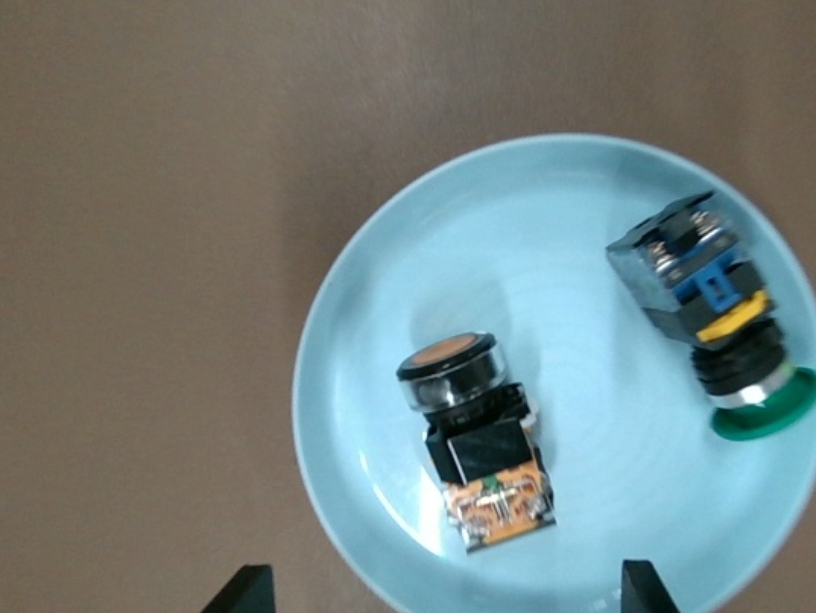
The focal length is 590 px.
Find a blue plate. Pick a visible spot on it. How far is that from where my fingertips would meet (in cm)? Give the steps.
Where the fingertips would meet: at (451, 574), depth ≈ 16.4 cm
Blue plate: at (491, 245), depth ≈ 20.9 cm
Forward = object depth - fingertip depth = 20.9 - 16.4 = 4.5 cm
Right of the fingertips ≈ 1.2 cm
Down from the fingertips ≈ -10.0 cm
Straight-line distance = √(forward² + right² + down²) = √(4.5² + 1.2² + (-10.0)²) = 11.0 cm
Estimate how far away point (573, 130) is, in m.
0.206
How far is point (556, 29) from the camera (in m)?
0.200
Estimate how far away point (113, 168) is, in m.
0.203
